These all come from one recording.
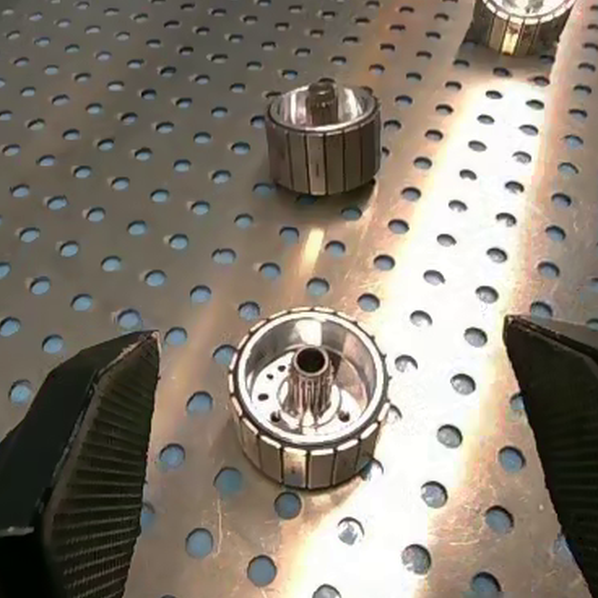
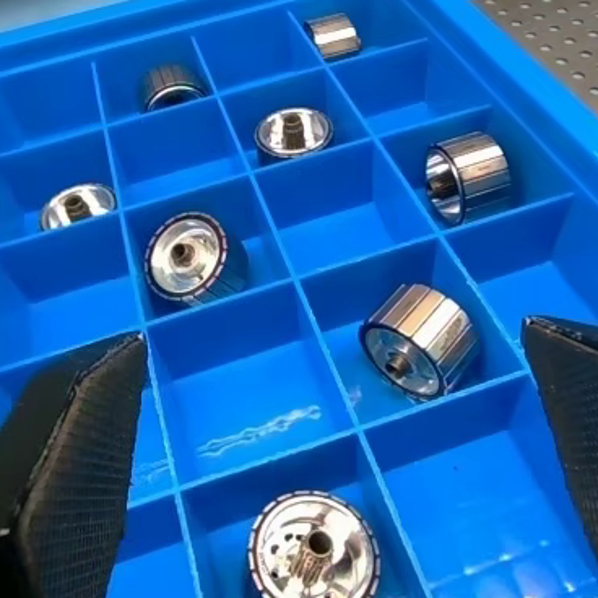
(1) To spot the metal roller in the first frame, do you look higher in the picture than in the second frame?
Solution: yes
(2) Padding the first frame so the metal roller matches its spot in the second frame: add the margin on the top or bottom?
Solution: top
